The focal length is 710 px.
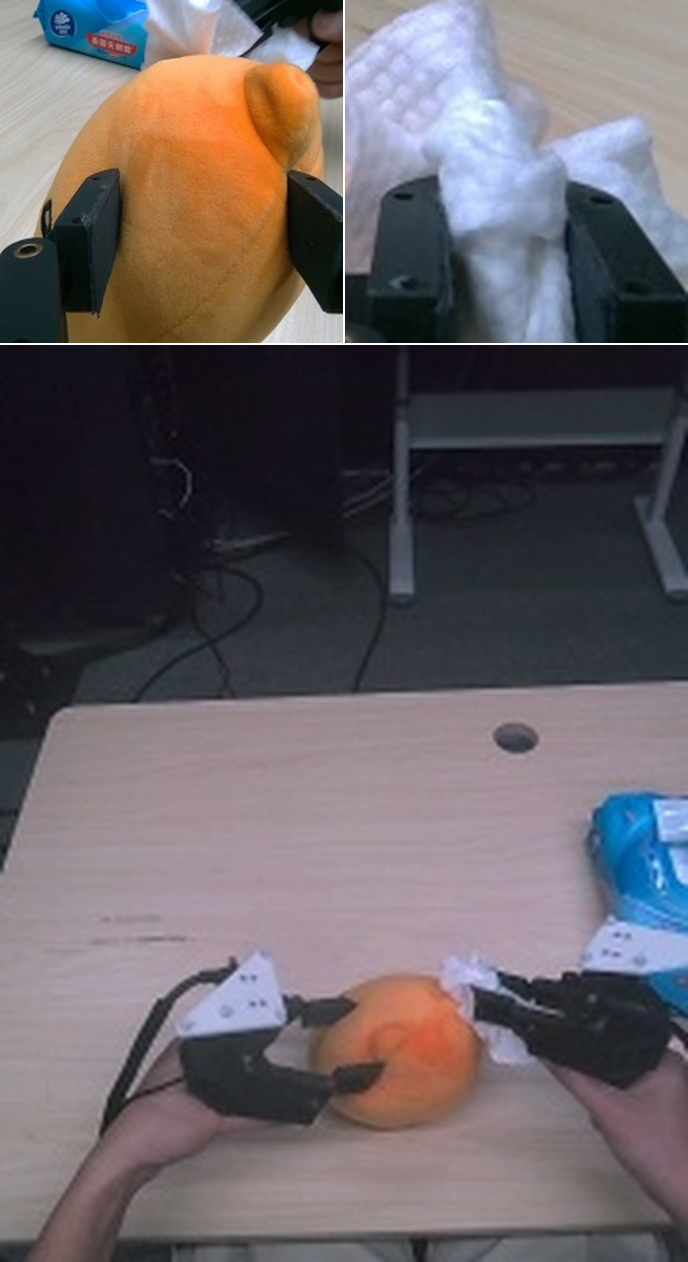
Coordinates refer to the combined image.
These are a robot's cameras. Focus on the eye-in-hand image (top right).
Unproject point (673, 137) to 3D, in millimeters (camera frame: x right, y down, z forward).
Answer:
(59, -13, 281)

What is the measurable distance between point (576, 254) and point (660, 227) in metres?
0.030

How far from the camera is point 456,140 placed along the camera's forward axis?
0.325 feet

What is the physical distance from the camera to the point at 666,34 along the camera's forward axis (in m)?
0.341

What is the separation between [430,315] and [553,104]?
248mm

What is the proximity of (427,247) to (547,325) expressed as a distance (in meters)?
0.019

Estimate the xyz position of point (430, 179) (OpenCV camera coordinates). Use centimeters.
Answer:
(-1.3, 0.1, 10.5)

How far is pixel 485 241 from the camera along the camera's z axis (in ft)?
0.294

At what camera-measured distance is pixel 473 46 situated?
0.127 metres

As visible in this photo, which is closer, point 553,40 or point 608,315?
point 608,315

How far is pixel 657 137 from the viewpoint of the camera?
283 millimetres

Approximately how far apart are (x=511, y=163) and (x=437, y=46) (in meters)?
0.041

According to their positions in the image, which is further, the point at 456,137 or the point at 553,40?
the point at 553,40

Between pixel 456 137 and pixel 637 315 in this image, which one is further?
pixel 456 137

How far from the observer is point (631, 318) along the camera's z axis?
7.4 centimetres

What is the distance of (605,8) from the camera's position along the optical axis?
372 millimetres

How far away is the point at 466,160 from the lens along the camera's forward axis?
9.6 cm
